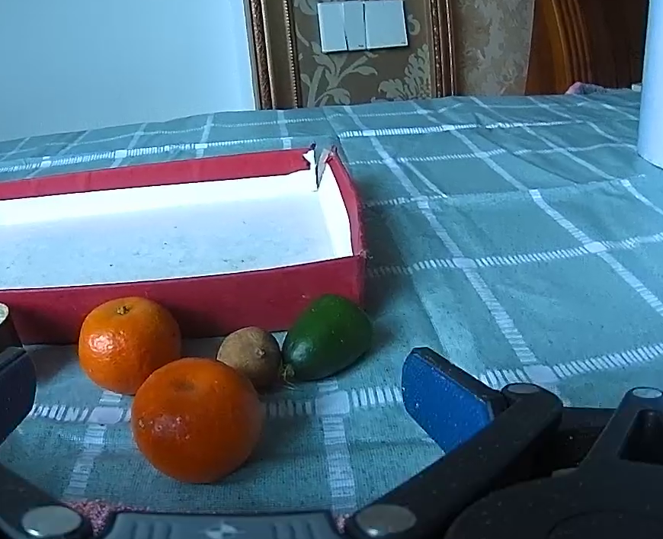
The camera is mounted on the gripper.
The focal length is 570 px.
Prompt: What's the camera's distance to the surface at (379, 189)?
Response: Roughly 44.2 centimetres.

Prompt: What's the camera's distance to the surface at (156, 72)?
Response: Roughly 93.6 centimetres.

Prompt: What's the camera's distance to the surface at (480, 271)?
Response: Roughly 31.5 centimetres.

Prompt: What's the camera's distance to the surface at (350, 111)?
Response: Roughly 71.1 centimetres.

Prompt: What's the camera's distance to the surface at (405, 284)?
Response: Roughly 30.5 centimetres.

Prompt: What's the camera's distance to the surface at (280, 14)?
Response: Roughly 90.1 centimetres.

